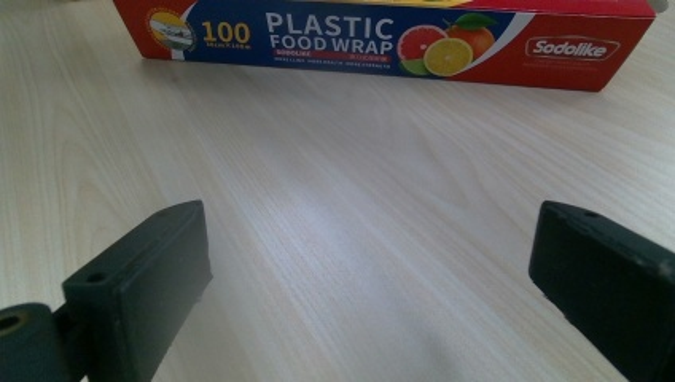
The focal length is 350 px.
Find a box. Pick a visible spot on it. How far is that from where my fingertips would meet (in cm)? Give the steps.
Where the fingertips would meet: at (364, 210), depth ≈ 11.2 cm
Box: at (559, 43), depth ≈ 21.5 cm
Forward = object depth − fingertip depth = 21.5 − 11.2 = 10.3 cm
Right of the fingertips ≈ 13.1 cm
Down from the fingertips ≈ -9.9 cm
Total distance = √(forward² + right² + down²) = √(10.3² + 13.1² + (-9.9)²) = 19.4 cm
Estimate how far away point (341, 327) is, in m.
0.152
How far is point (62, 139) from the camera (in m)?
0.226
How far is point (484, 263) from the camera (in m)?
0.167
